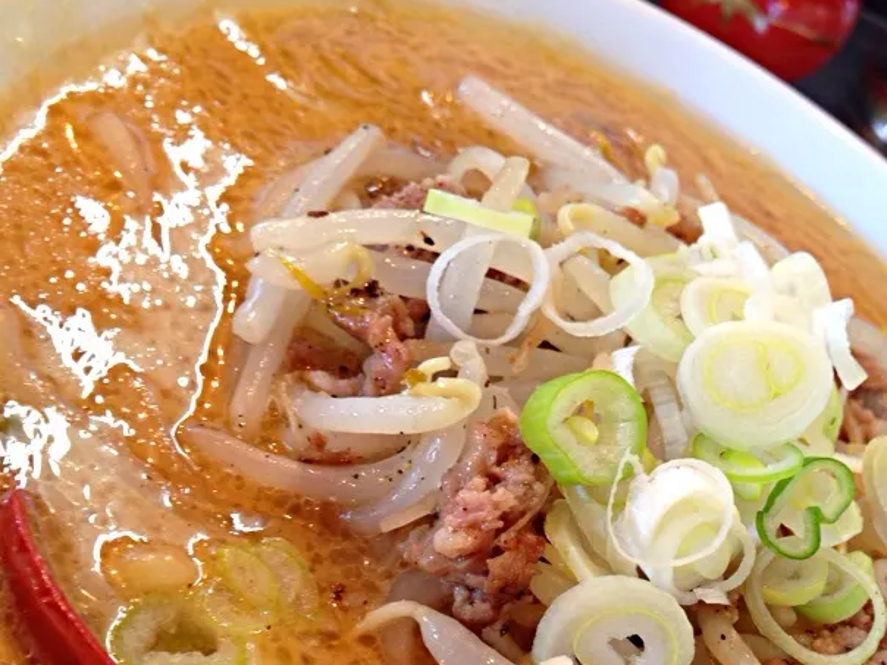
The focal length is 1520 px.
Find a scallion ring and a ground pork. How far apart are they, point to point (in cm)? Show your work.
Scallion ring: at (620, 637), depth ~ 17.7 cm
Ground pork: at (485, 524), depth ~ 17.9 cm
Gap across the image ~ 2.1 cm
Depth gap = 17.9 - 17.7 = 0.2 cm
Distance = sqrt(gap across the image**2 + depth gap**2) = sqrt(2.1**2 + 0.2**2) = 2.1 cm
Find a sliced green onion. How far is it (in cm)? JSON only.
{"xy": [754, 382], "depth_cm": 18.8}
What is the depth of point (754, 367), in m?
0.19
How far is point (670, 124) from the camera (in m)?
0.28
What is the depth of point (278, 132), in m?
0.23
